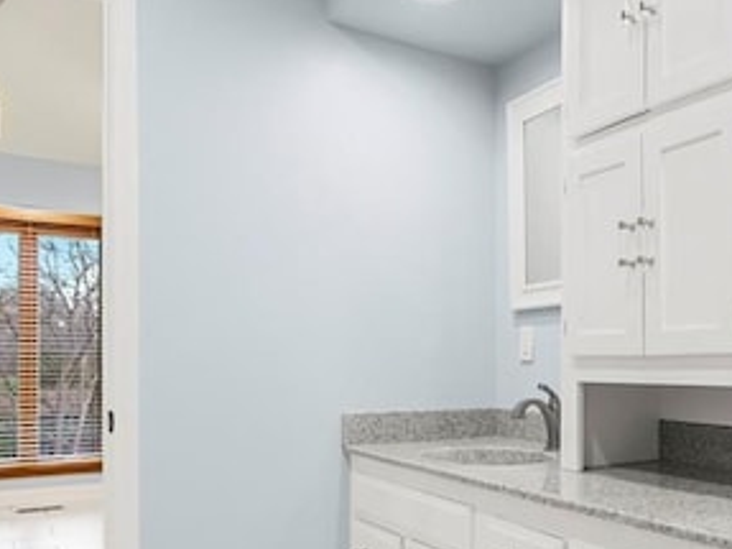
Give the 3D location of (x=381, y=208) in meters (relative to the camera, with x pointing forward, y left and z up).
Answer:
(2.82, -0.07, 0.23)

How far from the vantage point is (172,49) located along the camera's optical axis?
102 inches

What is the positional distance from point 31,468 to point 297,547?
4857 mm

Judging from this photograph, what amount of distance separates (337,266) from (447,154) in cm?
63

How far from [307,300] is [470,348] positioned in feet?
2.15

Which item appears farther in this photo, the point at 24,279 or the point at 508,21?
the point at 24,279

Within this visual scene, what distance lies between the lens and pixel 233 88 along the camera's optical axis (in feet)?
8.71

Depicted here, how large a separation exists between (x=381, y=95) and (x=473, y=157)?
0.41 m

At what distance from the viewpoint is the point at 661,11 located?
177 centimetres

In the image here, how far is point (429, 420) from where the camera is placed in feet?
9.12

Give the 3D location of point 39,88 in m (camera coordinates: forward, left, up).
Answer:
(5.09, 1.81, 1.03)

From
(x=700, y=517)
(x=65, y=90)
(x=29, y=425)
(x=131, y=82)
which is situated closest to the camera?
(x=700, y=517)

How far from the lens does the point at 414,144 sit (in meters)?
2.91

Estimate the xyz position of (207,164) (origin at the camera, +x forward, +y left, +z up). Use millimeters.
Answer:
(2587, 461, 324)

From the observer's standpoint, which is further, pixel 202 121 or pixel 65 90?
pixel 65 90

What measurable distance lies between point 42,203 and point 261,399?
4.83 meters

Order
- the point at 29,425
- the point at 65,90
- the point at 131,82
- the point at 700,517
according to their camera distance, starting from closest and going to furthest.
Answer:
the point at 700,517, the point at 131,82, the point at 65,90, the point at 29,425

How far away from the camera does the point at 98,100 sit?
206 inches

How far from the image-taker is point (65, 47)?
4374 millimetres

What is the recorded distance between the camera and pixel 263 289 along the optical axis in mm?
2617

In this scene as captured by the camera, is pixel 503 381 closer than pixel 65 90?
Yes

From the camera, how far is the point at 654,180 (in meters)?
1.76

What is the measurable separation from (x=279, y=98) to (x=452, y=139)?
2.15 feet
